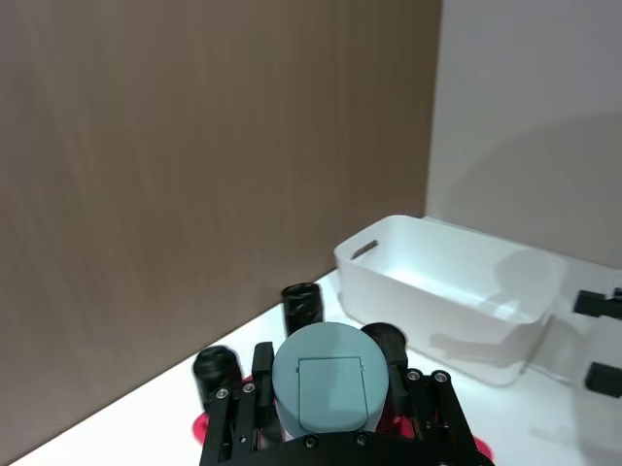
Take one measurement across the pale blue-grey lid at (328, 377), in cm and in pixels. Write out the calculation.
Physical size ~ 5.0 cm
Edge pixels: (272, 383), (388, 372)
Size in pixels = sqrt((388 - 272)**2 + (383 - 372)**2) = 117 px
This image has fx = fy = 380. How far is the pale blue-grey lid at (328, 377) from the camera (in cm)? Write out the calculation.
Distance from the camera = focal length * physical size / size in pixels = 380 * 5.0 / 117 = 16.2 cm
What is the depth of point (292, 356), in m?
0.170
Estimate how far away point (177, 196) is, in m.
0.489
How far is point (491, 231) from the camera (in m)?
0.863
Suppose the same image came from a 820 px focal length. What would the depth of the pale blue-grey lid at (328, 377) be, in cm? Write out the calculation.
Distance from the camera = focal length * physical size / size in pixels = 820 * 5.0 / 117 = 35.0 cm
